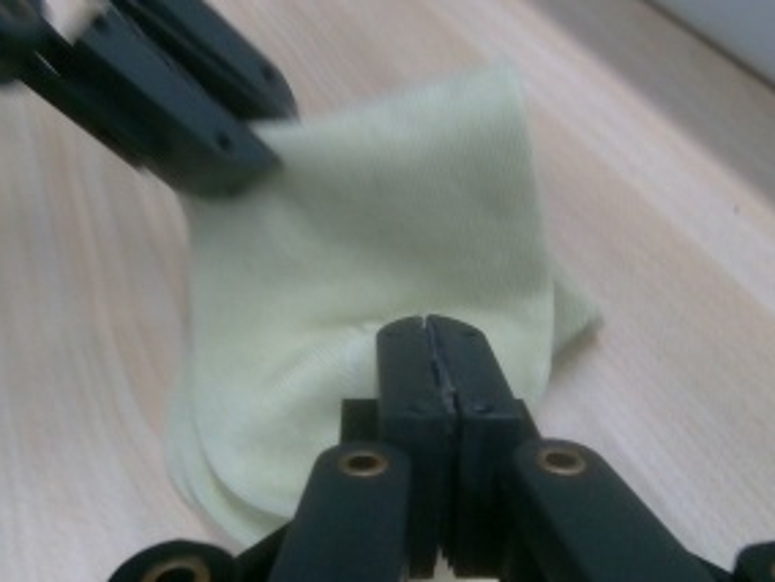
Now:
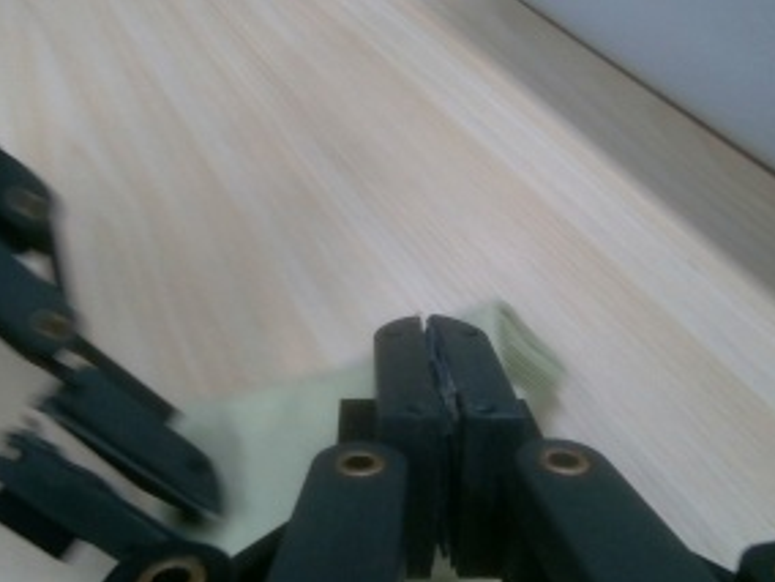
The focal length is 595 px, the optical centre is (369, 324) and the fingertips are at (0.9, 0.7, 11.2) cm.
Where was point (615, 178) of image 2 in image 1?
[655, 121]
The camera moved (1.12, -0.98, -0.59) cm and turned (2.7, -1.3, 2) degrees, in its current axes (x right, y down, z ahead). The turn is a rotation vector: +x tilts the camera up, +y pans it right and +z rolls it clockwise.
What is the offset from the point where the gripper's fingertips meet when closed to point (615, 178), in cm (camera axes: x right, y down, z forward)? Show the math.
In image 1: (655, 121)
Lens distortion: small
Without the rotation = (655, 121) rotated by (-2.7, 1.3, -2) degrees = (660, 140)
Shift in x = 660 - 615 = 45 px
Pixels from centre = 660 - 369 = 291 px
Depth = (focal length × move right - pixels from centre × move ahead) / shift = (595 × 1.12 - 291 × (-0.59)) / 45 = (666.4 - (-171.69)) / 45 = 838.09 / 45 = 18.6 cm
Right of the camera = (x - centre x) × depth / focal length = (615 - 369) × 18.6 / 595 = 7.7 cm
Down from the camera = (y - centre y) × depth / focal length = (178 - 324) × 18.6 / 595 = -4.6 cm
Offset = (right, down, depth) - fingertips = (7.7, -4.6, 18.6) - (0.9, 0.7, 11.2) = (6.8, -5.3, 7.4) cm
Would the fingertips close on that exact spot? no
